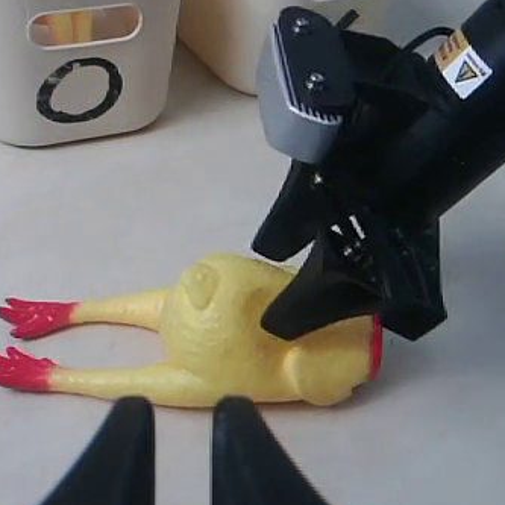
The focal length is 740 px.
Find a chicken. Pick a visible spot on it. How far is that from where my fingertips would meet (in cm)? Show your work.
Where the fingertips would meet: at (189, 448), depth ≈ 12.0 cm
Chicken: at (219, 348), depth ≈ 40.0 cm
Ahead = object depth - fingertip depth = 40.0 - 12.0 = 28.0 cm
Right of the fingertips ≈ 2.0 cm
Down from the fingertips ≈ 2.1 cm
Distance = √(ahead² + right² + down²) = √(28.0² + 2.0² + 2.1²) = 28.1 cm
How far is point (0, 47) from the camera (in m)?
0.52
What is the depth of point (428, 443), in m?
0.43
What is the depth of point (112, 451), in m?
0.10
